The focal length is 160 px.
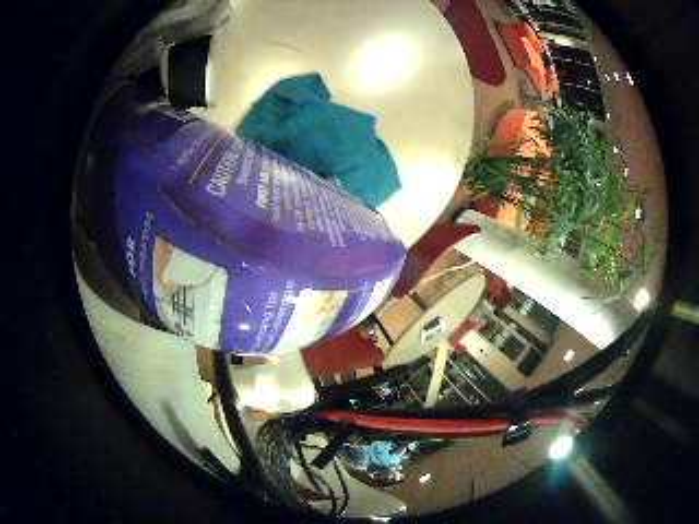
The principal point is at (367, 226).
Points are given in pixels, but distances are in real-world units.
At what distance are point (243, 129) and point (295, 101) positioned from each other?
0.099 meters

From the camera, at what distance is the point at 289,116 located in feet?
0.595

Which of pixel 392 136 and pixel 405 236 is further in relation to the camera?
pixel 405 236

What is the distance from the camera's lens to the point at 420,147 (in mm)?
386

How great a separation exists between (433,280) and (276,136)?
101.34 inches

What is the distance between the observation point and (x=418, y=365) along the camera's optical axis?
353.5cm

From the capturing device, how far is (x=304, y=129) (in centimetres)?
19.0

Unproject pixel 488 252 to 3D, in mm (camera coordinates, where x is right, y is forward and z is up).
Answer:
(1171, 1407, -343)

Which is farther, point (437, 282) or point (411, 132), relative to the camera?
point (437, 282)

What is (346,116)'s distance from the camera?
10.87 inches

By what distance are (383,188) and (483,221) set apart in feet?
5.785

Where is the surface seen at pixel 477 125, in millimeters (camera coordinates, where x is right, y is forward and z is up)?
(1258, 1565, 1094)

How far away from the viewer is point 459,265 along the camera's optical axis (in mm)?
2426

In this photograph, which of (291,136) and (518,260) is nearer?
(291,136)

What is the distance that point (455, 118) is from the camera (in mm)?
404

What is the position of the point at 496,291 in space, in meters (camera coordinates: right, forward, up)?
(2.159, 2.220, -1.262)

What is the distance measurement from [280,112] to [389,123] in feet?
0.761

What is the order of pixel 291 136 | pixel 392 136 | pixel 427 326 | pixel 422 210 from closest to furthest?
1. pixel 291 136
2. pixel 392 136
3. pixel 422 210
4. pixel 427 326

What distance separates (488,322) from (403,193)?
5.776 metres

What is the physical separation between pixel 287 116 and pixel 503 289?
4.460 metres

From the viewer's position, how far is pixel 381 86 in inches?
11.45

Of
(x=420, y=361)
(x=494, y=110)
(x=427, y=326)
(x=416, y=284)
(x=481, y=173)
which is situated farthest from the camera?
(x=420, y=361)

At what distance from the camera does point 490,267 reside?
1415mm
